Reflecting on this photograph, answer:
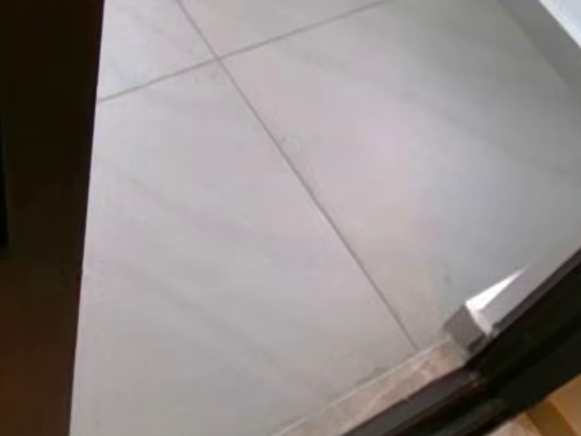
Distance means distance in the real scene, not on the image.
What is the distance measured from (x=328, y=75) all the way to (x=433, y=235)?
0.33m

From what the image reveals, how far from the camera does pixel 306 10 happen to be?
159.4 cm

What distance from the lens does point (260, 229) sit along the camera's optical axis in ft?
4.44

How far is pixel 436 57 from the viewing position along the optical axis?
63.47 inches

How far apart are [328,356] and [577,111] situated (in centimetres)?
70.5

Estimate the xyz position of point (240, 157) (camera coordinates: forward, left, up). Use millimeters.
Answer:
(1406, 83, 94)

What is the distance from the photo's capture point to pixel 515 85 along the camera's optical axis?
1629mm

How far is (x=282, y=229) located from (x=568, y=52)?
0.66m

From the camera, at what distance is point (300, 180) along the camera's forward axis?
1411 millimetres

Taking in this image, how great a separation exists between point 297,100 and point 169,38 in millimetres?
238

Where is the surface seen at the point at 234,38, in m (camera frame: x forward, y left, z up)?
(1.518, 0.099, 0.304)

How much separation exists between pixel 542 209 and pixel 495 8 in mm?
438

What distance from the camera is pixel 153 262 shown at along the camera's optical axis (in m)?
1.28

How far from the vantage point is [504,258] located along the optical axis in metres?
1.44

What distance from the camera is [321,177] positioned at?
1.42 m

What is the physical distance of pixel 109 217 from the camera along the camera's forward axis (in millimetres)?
1298

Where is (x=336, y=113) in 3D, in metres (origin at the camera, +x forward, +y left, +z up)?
(1.497, -0.074, 0.172)

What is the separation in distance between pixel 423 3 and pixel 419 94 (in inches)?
8.57
